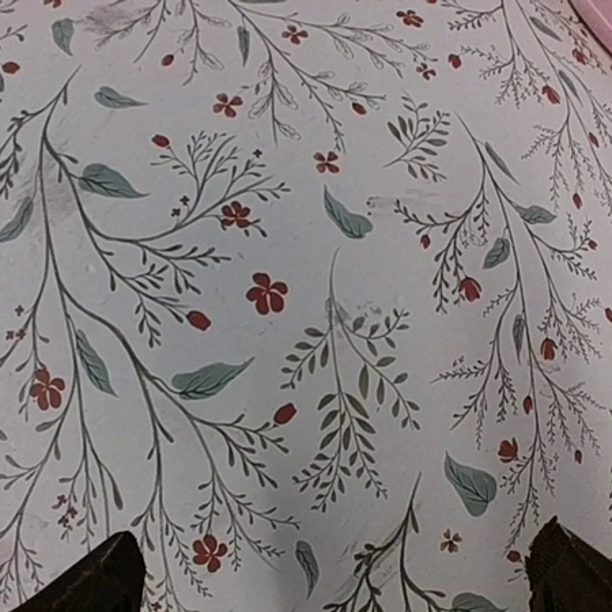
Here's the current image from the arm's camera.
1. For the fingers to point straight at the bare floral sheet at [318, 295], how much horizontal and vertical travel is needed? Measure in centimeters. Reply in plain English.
0.6cm left and 1.7cm up.
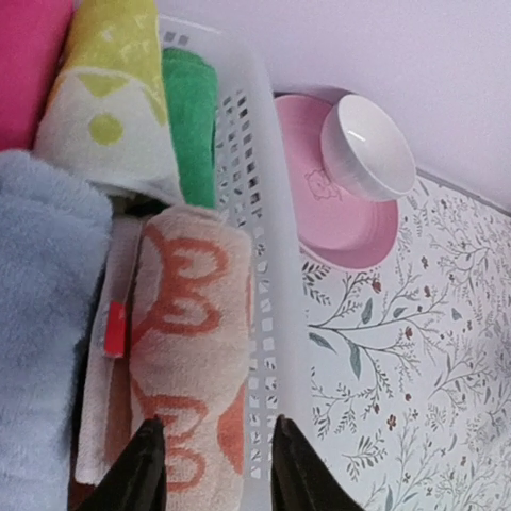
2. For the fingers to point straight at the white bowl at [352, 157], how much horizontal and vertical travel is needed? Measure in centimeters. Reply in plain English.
11.9cm right and 3.2cm up.
